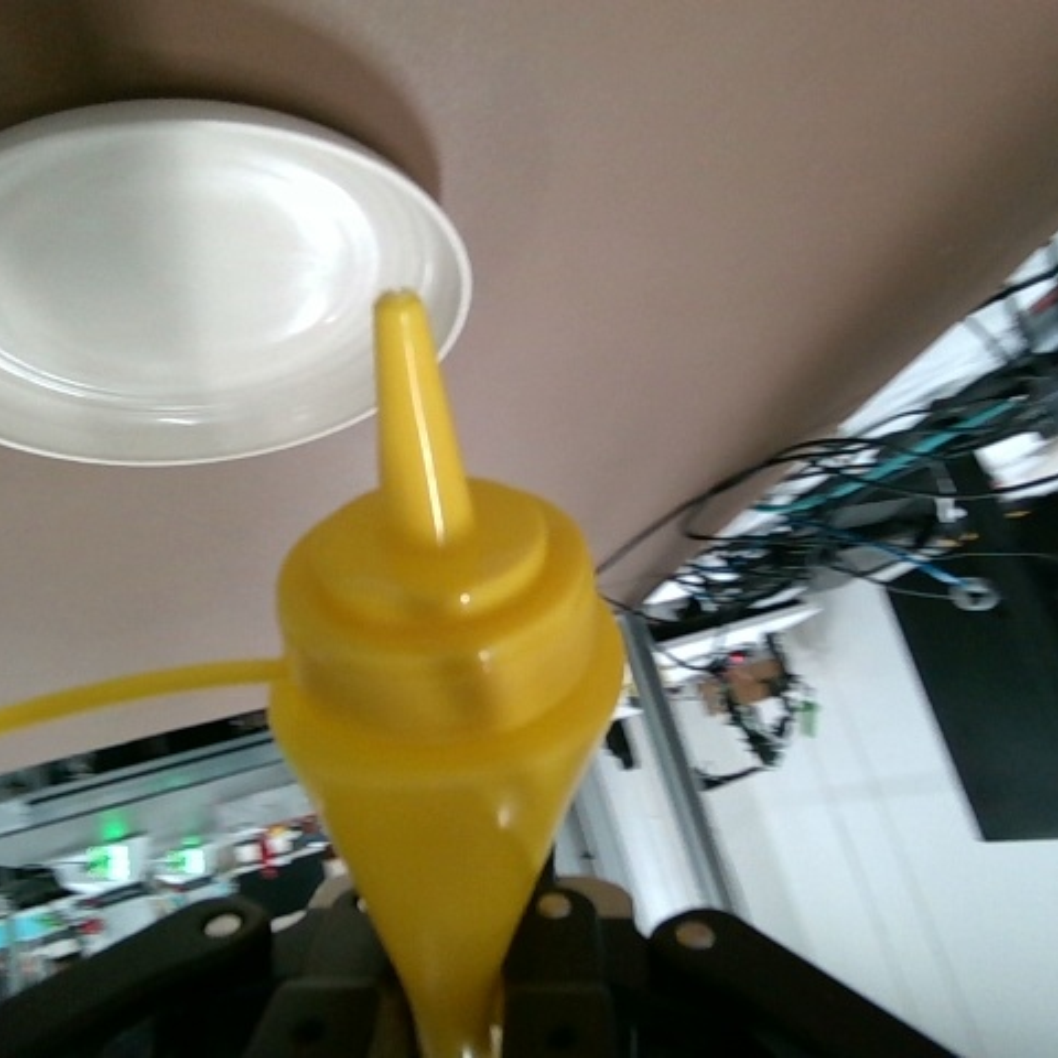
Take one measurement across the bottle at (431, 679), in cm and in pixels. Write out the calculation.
True span ≈ 4.0 cm
Edges: (280, 627), (601, 738)
Apparent span = √((601 - 280)² + (738 - 627)²) = 340 px
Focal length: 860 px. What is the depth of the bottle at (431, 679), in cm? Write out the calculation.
Depth = focal length · true span / apparent span = 860 · 4.0 / 340 = 10.1 cm
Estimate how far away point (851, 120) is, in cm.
35.6
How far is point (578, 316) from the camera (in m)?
0.440
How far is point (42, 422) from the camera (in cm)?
35.0
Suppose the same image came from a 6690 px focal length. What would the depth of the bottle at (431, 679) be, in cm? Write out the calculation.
Depth = focal length · true span / apparent span = 6690 · 4.0 / 340 = 78.7 cm
